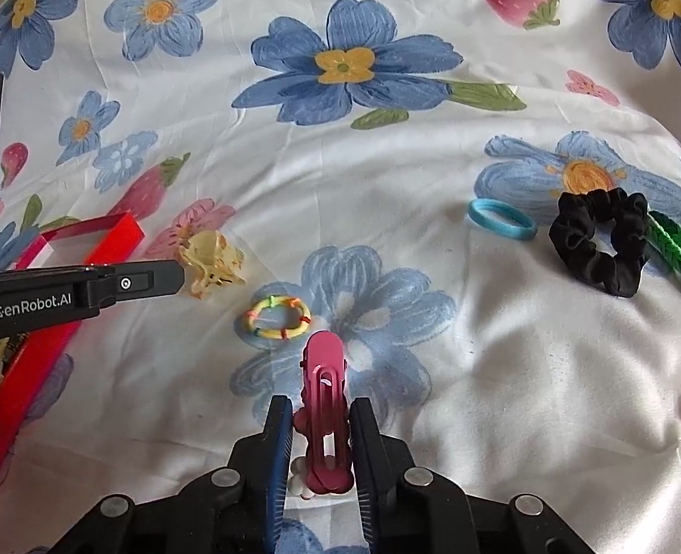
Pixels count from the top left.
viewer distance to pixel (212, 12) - 40.4 cm
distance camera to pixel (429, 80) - 36.6 cm
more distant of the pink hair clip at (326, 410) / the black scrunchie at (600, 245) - the black scrunchie
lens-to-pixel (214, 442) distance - 14.6 cm
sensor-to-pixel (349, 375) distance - 16.1 cm
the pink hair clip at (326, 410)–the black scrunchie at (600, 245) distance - 16.8 cm
